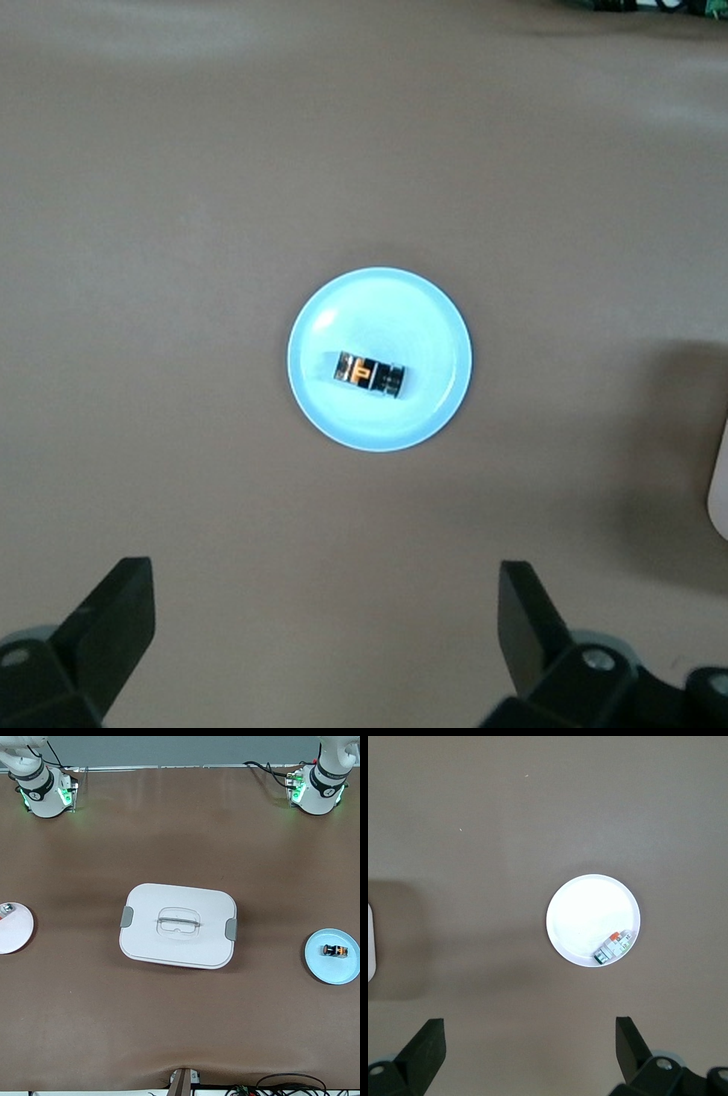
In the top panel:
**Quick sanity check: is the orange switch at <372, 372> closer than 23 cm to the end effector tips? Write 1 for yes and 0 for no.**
0

